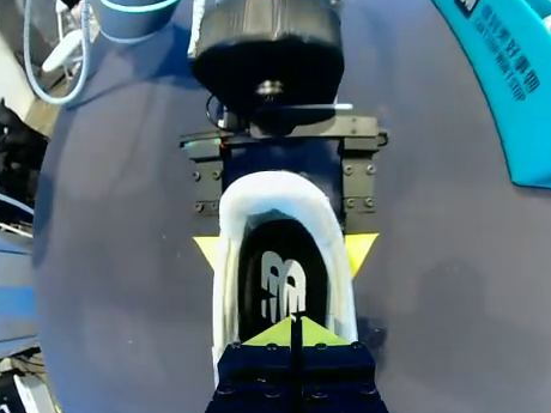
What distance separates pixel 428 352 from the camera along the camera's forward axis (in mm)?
164

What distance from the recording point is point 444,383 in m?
0.15

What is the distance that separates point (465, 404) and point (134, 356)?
347 mm

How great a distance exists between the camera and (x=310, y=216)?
94 millimetres

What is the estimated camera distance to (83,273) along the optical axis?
0.726 feet

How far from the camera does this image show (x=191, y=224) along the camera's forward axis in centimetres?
21.5

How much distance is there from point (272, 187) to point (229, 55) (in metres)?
0.05

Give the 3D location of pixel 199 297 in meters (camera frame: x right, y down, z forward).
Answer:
(-0.067, 0.077, 0.200)

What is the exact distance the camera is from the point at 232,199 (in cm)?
9.1

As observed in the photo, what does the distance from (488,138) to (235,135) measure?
26.4 cm

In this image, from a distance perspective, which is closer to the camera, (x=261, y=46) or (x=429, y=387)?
(x=261, y=46)

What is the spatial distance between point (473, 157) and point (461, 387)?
0.24 meters

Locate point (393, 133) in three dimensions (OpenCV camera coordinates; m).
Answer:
(0.109, -0.071, 0.212)

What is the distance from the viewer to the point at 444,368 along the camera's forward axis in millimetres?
157

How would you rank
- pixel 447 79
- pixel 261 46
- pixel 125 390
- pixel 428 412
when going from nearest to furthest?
1. pixel 261 46
2. pixel 428 412
3. pixel 125 390
4. pixel 447 79

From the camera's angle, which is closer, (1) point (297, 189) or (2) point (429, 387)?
(1) point (297, 189)

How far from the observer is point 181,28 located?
0.29 metres

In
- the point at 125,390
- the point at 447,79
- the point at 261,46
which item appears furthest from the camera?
the point at 447,79

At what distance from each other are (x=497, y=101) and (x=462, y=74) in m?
0.06

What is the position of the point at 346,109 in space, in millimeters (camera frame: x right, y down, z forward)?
(41, -59, 140)

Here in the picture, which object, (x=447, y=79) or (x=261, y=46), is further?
(x=447, y=79)

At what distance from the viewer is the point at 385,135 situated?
0.14 m

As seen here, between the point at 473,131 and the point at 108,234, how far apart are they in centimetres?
40.7
